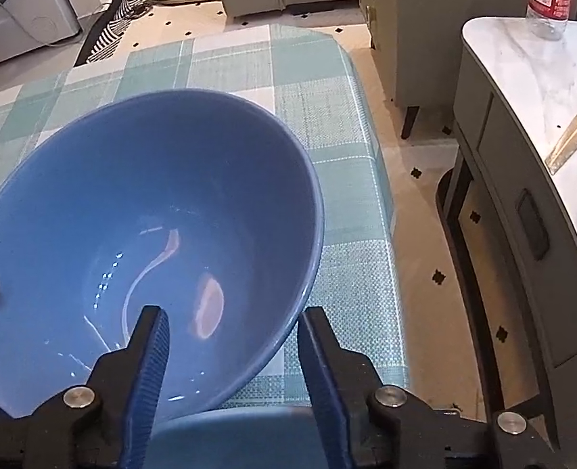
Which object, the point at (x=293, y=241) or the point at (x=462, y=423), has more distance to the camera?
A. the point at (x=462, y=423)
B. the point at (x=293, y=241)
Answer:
B
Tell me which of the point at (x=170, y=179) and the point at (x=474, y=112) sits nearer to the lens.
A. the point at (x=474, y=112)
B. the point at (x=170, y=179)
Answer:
B
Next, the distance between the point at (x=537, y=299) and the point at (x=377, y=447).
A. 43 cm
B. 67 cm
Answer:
A
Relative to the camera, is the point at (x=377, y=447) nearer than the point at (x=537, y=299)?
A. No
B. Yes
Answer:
B
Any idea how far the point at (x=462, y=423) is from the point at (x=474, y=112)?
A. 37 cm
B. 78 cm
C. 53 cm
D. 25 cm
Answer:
C
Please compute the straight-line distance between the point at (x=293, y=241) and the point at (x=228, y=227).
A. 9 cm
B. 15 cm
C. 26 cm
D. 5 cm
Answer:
D
